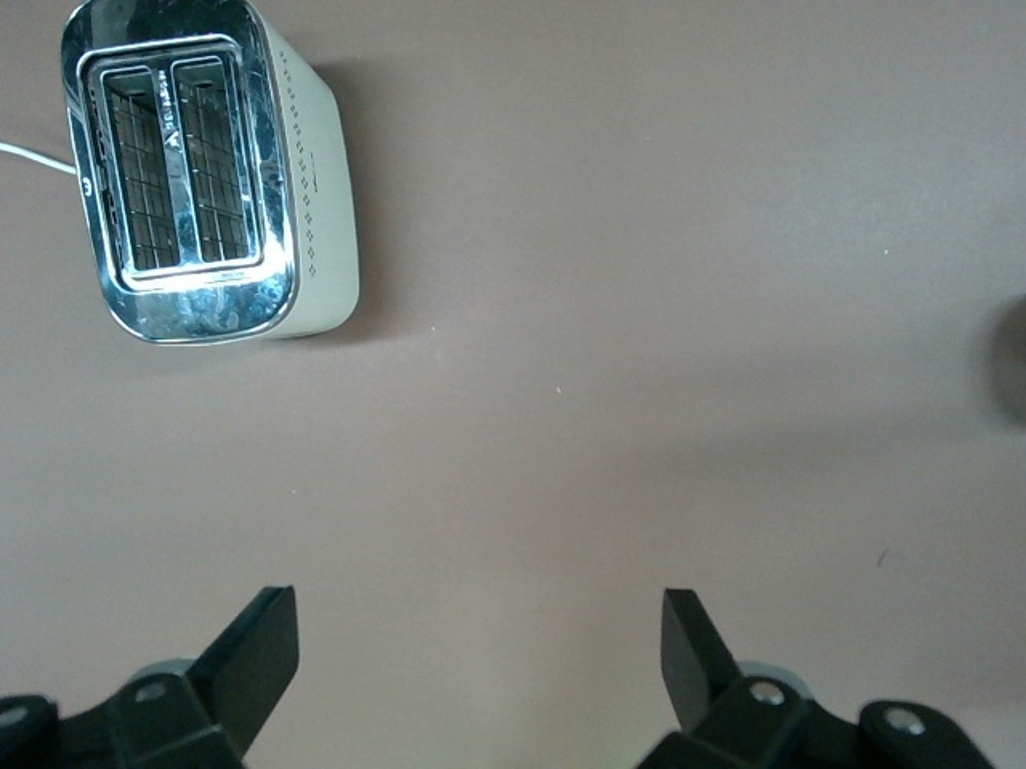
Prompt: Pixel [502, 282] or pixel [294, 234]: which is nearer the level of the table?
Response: Pixel [502, 282].

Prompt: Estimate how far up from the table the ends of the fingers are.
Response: 46.9 centimeters.

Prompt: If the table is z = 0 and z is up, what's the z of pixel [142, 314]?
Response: 17.4 centimeters.

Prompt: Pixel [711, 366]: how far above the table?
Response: 0.0 centimeters.

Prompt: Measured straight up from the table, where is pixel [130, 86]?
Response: 15.8 centimeters.

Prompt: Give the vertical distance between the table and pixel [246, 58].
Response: 17.3 centimeters.

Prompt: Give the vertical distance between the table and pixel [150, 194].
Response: 14.7 centimeters.

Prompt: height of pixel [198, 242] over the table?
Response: 16.4 centimeters.

